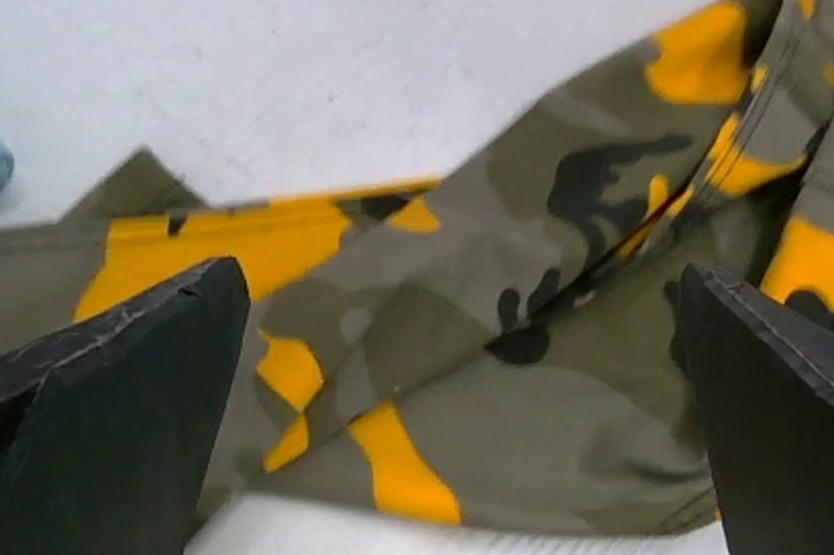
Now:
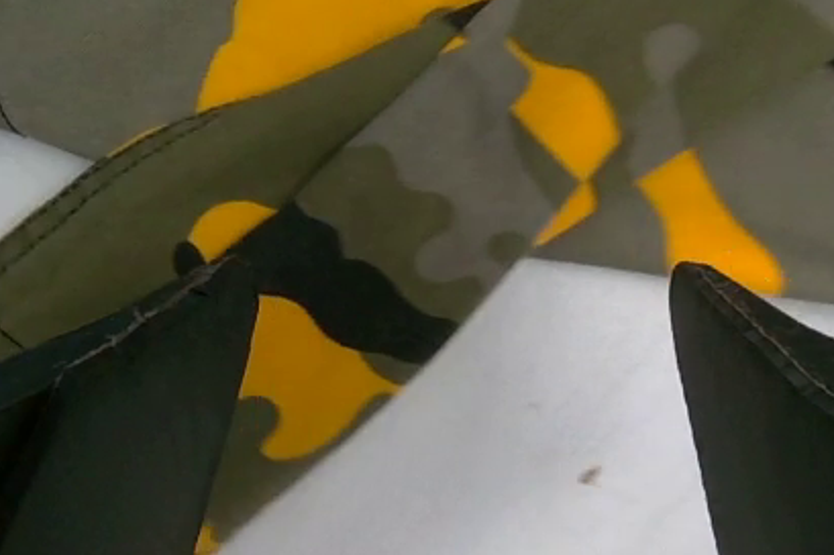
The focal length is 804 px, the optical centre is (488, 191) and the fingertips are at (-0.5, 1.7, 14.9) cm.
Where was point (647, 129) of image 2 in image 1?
[344, 376]
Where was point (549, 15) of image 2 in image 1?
[285, 310]
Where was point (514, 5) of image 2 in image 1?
[265, 306]
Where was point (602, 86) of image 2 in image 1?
[313, 349]
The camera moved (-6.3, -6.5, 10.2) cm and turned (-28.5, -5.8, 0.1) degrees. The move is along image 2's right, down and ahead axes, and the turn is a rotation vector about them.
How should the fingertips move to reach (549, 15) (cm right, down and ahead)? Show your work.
In image 1: (285, 310)
Lens distortion: small
With the camera's turn undone = (285, 310) rotated by (28.5, 5.8, -0.1) degrees = (363, -101)
Disparity in x = 363 - 549 = -186 px
Pixels from centre = 363 - 488 = -125 px
Depth = (focal length * move right - pixels from centre * move ahead) / disparity = (804 * (-6.3) - (-125) * 10.2) / (-186) = (-5065.2 - (-1275)) / (-186) = -3790.2 / (-186) = 20.4 cm
Right of the camera = (x - centre x) * depth / focal length = (549 - 488) * 20.4 / 804 = 1.5 cm
Down from the camera = (y - centre y) * depth / focal length = (15 - 191) * 20.4 / 804 = -4.5 cm
From the fingertips = (right, down, depth) - fingertips = (1.5, -4.5, 20.4) - (-0.5, 1.7, 14.9) = (2.0, -6.2, 5.5) cm
Is that point where the fingertips would close? no
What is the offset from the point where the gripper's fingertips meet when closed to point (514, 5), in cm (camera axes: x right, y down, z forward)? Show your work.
In image 1: (265, 306)
Lens distortion: small
With the camera's turn undone = (265, 306) rotated by (28.5, 5.8, -0.1) degrees = (342, -105)
Disparity in x = 342 - 514 = -172 px
Pixels from centre = 342 - 488 = -146 px
Depth = (focal length * move right - pixels from centre * move ahead) / disparity = (804 * (-6.3) - (-146) * 10.2) / (-172) = (-5065.2 - (-1489.2)) / (-172) = -3576 / (-172) = 20.8 cm
Right of the camera = (x - centre x) * depth / focal length = (514 - 488) * 20.8 / 804 = 0.7 cm
Down from the camera = (y - centre y) * depth / focal length = (5 - 191) * 20.8 / 804 = -4.8 cm
From the fingertips = (right, down, depth) - fingertips = (0.7, -4.8, 20.8) - (-0.5, 1.7, 14.9) = (1.2, -6.5, 5.9) cm
Is that point where the fingertips would close? no
